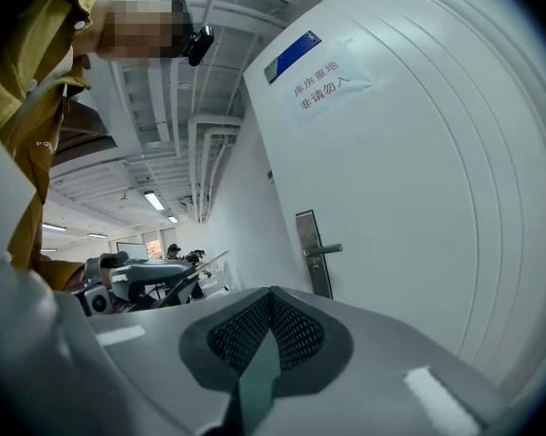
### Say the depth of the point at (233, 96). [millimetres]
approximately 1067 millimetres

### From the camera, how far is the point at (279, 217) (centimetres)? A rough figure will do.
approximately 105 centimetres

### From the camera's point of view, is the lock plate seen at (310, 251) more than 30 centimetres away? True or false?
true

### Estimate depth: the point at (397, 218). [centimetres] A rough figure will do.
approximately 29 centimetres

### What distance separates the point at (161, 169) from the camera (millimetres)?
approximately 1894 millimetres

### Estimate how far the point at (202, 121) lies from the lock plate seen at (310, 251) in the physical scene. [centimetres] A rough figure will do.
approximately 142 centimetres

